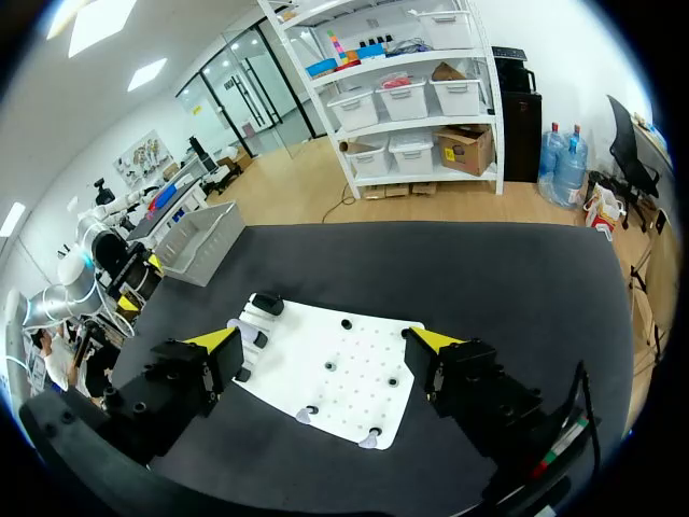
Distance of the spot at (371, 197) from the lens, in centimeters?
around 177.1 cm
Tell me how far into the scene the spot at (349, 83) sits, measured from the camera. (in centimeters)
around 146.2 cm
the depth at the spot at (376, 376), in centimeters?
around 23.0 cm
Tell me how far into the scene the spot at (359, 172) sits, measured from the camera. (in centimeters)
around 170.5 cm
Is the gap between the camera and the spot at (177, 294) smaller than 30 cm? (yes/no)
no
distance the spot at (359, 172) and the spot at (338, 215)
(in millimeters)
around 382 mm
